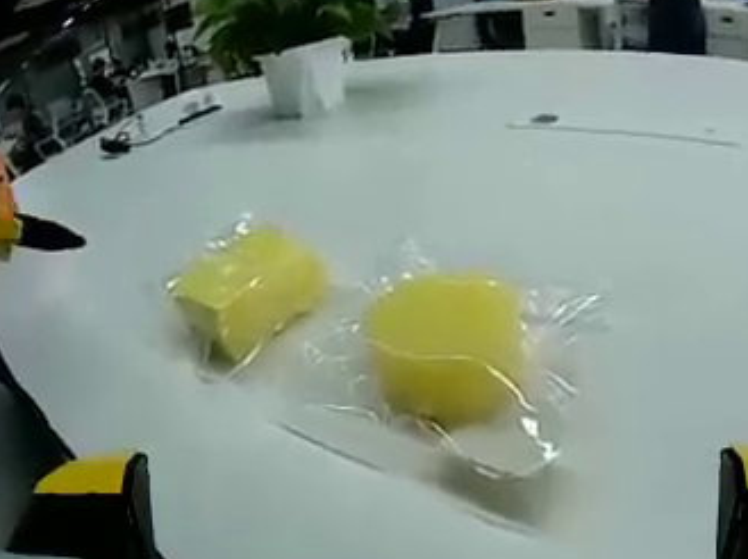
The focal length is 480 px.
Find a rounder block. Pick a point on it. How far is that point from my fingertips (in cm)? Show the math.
Where the fingertips would meet: pixel (475, 442), depth ≈ 12.8 cm
Rounder block: pixel (444, 344), depth ≈ 21.5 cm
Forward = object depth − fingertip depth = 21.5 − 12.8 = 8.7 cm
Right of the fingertips ≈ -0.7 cm
Down from the fingertips ≈ -1.1 cm
Distance = √(forward² + right² + down²) = √(8.7² + (-0.7)² + (-1.1)²) = 8.8 cm
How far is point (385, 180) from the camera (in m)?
0.495
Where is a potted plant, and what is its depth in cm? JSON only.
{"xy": [303, 21], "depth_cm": 71.4}
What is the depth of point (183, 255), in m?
0.420
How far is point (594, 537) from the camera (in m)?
0.156
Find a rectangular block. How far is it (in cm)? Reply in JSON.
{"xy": [251, 287], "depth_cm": 28.9}
